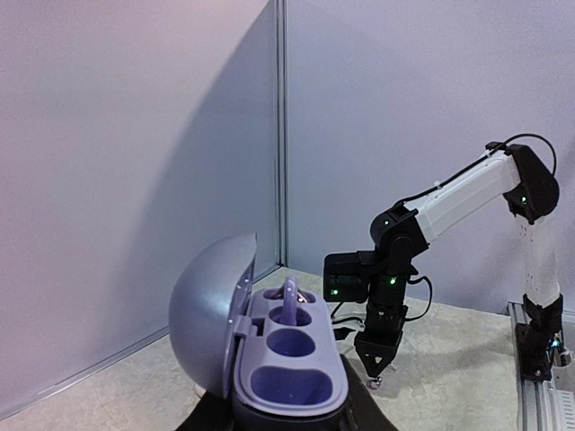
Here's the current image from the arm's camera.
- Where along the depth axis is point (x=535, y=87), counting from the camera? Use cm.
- 53.0 cm
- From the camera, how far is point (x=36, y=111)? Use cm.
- 36.7 cm
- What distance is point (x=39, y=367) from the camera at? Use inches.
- 15.4 in
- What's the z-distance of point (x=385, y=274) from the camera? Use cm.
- 40.7 cm
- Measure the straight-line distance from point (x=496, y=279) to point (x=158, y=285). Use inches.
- 33.7 in
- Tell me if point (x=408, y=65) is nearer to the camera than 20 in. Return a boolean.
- false
